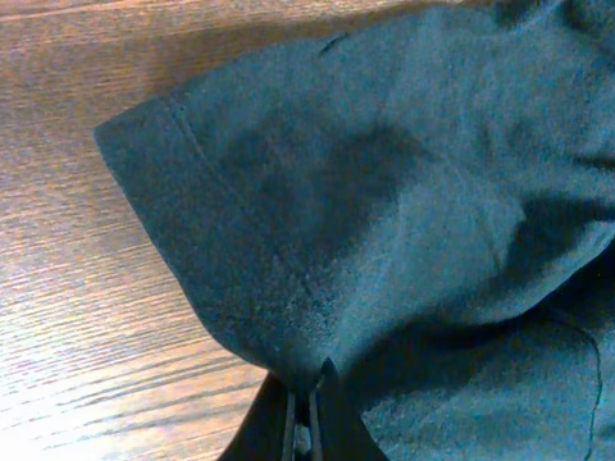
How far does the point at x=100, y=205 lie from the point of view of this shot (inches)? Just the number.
5.9
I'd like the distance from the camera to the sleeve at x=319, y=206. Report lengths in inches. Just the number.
5.4
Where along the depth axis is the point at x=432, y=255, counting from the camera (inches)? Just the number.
6.4
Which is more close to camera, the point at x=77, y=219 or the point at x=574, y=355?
point at x=77, y=219
